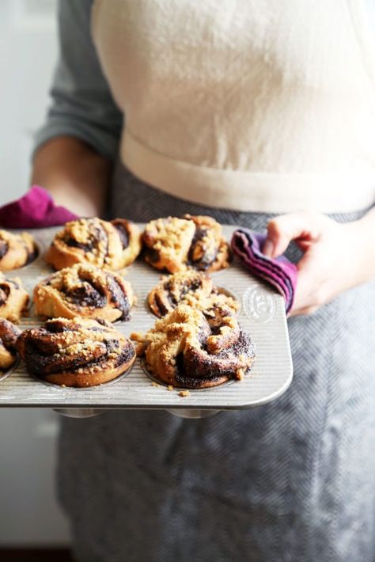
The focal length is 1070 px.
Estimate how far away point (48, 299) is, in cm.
81.5
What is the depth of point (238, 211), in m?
0.937
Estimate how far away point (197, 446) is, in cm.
100.2
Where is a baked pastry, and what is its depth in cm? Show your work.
Position in the image: (195, 347)
Endpoints: (137, 347), (252, 349)
Span in the image = sqrt((252 - 137)^2 + (349 - 347)^2) = 115 px
Physical span: about 8.3 cm
Depth = focal length * physical span / span in the image = 1070 * 8.3 / 115 = 77.2 cm
